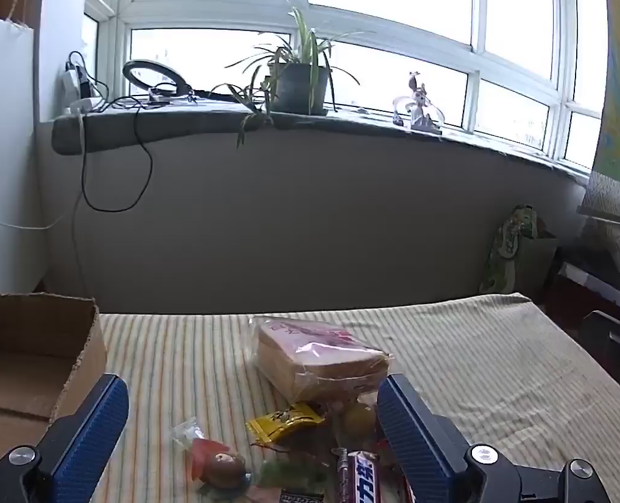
farther item, the surface at 370,73 vs the surface at 91,289	The surface at 370,73
how much farther the surface at 88,161 is than the surface at 6,297	14 in
depth reading for the surface at 464,385	13 in
